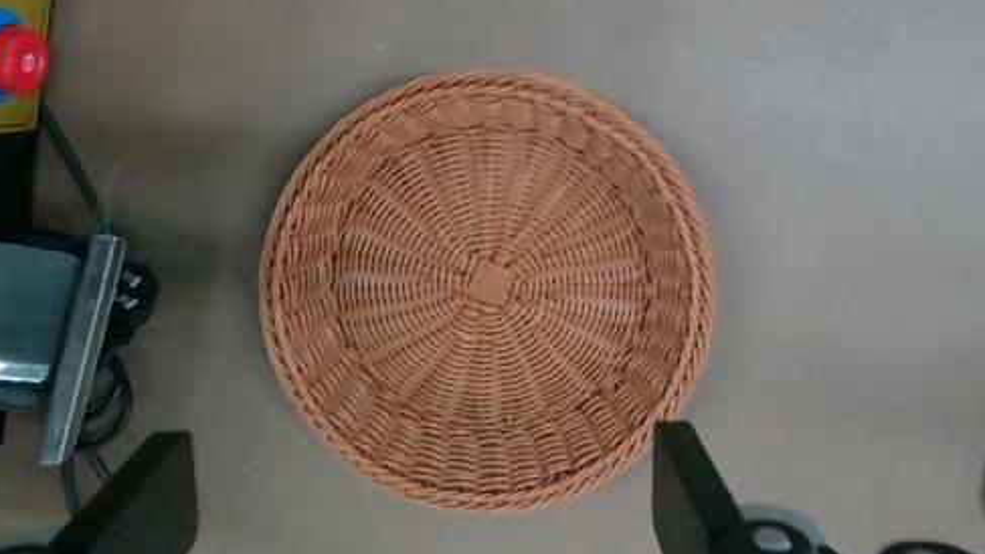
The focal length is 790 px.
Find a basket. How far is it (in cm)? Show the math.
Location: (486, 265)
Endpoints: (261, 291), (712, 291)
Apparent span = 712 - 261 = 451 px
Actual span ≈ 28.8 cm
Depth = focal length * actual span / apparent span = 790 * 28.8 / 451 = 50.4 cm
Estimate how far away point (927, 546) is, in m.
0.102
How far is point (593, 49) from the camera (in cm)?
54.1
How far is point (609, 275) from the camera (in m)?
0.543
